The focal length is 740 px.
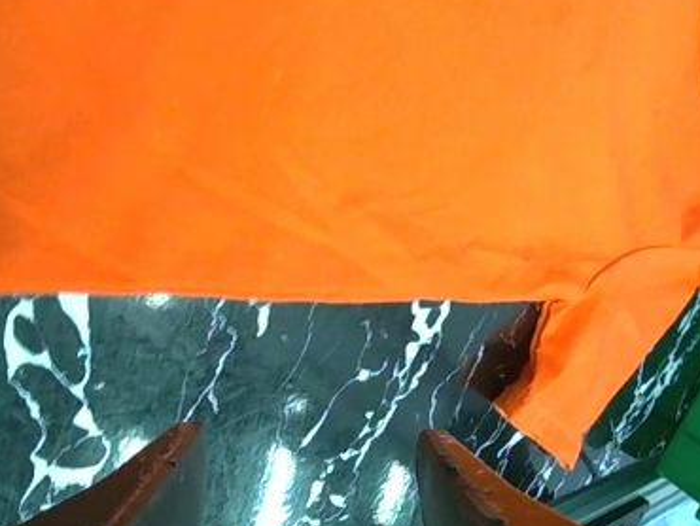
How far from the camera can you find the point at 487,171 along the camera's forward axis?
0.960 feet

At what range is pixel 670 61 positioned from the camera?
0.346m

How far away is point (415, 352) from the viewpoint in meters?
0.321

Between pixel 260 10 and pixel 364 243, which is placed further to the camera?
pixel 364 243

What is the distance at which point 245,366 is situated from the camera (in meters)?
0.255

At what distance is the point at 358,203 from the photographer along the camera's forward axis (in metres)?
0.253

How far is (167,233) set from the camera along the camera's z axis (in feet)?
0.680

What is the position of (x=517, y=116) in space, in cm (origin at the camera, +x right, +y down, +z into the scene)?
(6.3, -5.5, 29.1)

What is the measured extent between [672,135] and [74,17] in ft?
1.007

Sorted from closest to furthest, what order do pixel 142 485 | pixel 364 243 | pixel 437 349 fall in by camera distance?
1. pixel 142 485
2. pixel 364 243
3. pixel 437 349

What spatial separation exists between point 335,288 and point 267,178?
57mm

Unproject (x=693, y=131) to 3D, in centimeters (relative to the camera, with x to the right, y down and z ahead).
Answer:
(17.5, -6.6, 39.2)

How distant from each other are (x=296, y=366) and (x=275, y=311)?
3.0 centimetres

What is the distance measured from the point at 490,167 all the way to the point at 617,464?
0.390 m

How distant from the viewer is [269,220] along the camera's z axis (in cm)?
23.0

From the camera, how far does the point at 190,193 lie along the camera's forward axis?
207 millimetres

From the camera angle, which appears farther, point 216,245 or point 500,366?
point 500,366

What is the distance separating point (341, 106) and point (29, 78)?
0.095 metres

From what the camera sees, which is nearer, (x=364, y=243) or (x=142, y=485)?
(x=142, y=485)

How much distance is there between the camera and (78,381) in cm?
21.1

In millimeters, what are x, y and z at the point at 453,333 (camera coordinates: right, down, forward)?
(46, 33, 335)

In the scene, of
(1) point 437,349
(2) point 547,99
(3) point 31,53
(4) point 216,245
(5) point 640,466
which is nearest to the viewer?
(3) point 31,53

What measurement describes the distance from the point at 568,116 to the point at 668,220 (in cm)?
13.0
